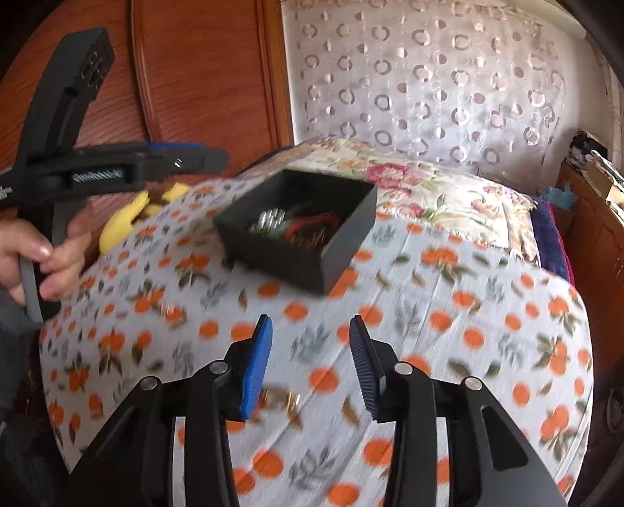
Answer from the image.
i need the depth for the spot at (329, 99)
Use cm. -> 177.7
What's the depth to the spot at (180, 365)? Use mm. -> 169
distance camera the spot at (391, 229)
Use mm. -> 272
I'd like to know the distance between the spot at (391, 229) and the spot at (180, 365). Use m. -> 0.263
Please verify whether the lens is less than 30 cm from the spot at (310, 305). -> yes
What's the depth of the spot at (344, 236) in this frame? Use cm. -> 19.6
